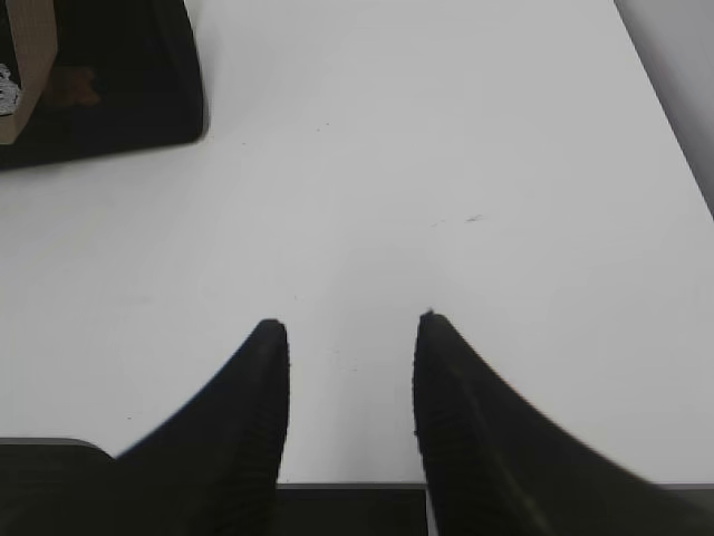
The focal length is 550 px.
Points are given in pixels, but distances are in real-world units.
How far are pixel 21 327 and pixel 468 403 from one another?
1.181ft

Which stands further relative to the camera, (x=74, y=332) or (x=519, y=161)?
(x=519, y=161)

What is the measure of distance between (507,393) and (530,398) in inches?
10.48

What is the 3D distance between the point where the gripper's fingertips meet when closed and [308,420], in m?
0.218

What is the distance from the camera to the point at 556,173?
1.430ft

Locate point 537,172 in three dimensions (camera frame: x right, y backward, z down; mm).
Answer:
(141, -436, -60)

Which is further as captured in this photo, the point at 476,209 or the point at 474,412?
the point at 476,209

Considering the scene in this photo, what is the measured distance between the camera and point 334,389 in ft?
1.096

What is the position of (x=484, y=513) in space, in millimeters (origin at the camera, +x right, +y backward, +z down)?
(16, -70, 34)

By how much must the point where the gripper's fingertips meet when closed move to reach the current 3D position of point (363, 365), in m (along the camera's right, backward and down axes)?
(0.003, -0.222, 0.048)

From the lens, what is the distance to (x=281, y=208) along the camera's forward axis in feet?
1.359

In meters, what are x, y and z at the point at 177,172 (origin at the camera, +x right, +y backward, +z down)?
(-0.143, -0.433, -0.059)

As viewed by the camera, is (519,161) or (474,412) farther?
(519,161)

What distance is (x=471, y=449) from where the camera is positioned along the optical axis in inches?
3.01

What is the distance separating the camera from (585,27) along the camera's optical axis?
547mm

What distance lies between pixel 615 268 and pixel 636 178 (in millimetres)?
93

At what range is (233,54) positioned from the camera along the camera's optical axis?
51.9cm

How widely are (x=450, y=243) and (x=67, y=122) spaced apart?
26.6cm

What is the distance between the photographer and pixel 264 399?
91 mm

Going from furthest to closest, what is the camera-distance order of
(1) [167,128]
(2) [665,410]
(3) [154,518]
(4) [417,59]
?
(4) [417,59], (1) [167,128], (2) [665,410], (3) [154,518]

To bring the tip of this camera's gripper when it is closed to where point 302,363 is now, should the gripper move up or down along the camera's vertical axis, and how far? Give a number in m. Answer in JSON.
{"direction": "down", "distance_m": 0.047}

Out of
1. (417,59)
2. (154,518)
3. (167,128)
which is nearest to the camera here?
(154,518)

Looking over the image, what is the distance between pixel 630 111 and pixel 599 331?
0.225 meters

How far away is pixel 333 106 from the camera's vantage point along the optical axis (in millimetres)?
479

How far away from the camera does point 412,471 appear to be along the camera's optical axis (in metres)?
0.308

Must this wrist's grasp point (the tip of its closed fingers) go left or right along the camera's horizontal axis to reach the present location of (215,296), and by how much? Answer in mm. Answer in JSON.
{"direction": "left", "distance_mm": 96}

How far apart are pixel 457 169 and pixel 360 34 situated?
19.5 cm
